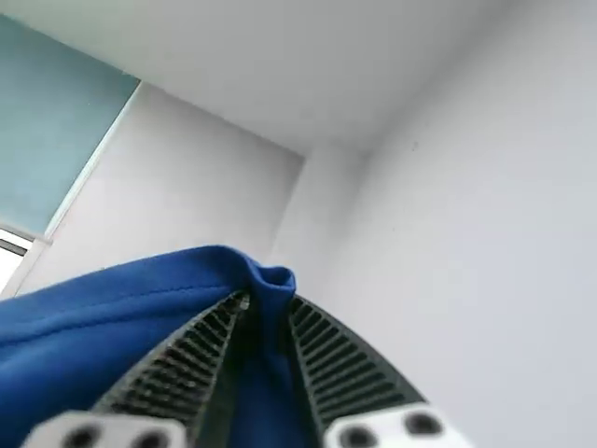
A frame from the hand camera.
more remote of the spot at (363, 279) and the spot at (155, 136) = spot at (155, 136)
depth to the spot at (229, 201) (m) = 1.59
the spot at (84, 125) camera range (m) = 1.56
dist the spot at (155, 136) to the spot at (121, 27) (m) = 0.38
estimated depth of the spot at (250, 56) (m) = 1.28
